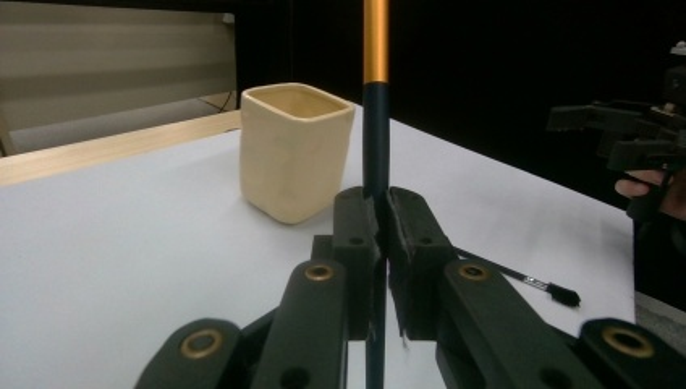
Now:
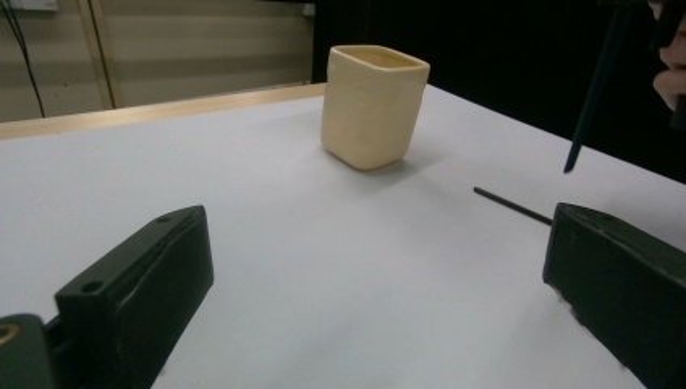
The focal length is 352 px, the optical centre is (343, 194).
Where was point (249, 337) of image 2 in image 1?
out of view
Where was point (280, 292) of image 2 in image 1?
out of view
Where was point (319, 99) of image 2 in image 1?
[239, 133]
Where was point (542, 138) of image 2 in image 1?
[470, 160]
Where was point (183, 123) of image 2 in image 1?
[68, 182]
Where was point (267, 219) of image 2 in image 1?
[176, 311]
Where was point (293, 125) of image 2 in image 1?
[209, 170]
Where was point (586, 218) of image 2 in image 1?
on the gripper
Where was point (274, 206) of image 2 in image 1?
[185, 290]
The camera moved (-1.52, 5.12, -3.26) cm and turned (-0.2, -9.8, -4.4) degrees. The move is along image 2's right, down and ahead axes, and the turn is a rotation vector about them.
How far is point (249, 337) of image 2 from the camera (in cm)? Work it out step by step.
Same point in image 1: out of view, so can't triangulate
Estimated depth: about 20.0 cm
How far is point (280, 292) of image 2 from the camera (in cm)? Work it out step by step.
Same point in image 1: out of view, so can't triangulate
Estimated depth: about 23.0 cm
